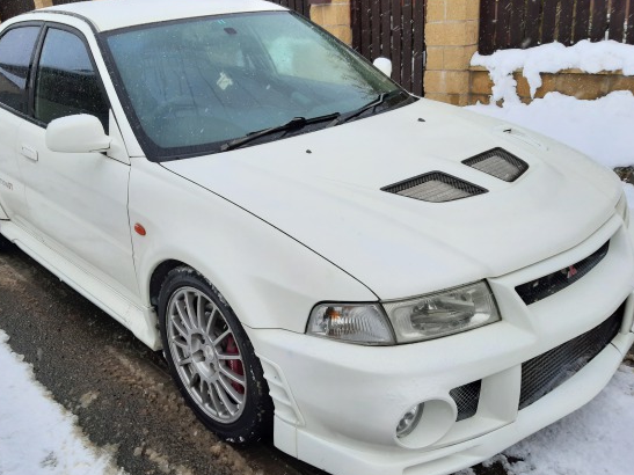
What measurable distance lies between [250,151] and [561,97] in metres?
4.20

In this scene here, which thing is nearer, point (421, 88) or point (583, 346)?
point (583, 346)

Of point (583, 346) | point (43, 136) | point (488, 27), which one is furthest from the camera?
point (488, 27)

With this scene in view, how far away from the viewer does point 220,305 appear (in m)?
2.57

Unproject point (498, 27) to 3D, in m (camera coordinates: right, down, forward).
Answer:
(1.79, -2.07, 6.83)

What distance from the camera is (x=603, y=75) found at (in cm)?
596

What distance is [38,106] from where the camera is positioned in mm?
3793

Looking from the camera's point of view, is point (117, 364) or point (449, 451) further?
point (117, 364)

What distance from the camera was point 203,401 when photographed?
2930mm

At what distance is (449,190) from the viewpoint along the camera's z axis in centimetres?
266

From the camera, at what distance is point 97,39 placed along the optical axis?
10.9 ft

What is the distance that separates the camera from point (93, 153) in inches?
126

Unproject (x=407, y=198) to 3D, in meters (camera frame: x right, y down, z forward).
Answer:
(0.33, -0.14, 2.56)

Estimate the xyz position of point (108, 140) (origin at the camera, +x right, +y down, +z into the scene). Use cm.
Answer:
(-94, -44, 305)

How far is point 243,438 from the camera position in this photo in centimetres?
270

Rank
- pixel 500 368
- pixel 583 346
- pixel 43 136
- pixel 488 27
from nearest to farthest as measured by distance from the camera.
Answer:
pixel 500 368 → pixel 583 346 → pixel 43 136 → pixel 488 27

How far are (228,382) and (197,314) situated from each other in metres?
0.31

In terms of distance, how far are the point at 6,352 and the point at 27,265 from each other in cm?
136

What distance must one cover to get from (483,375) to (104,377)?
202 cm

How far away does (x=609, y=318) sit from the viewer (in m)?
2.70

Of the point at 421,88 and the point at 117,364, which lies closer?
the point at 117,364

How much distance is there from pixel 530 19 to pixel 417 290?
5.21 metres

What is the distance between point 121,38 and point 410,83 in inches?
193
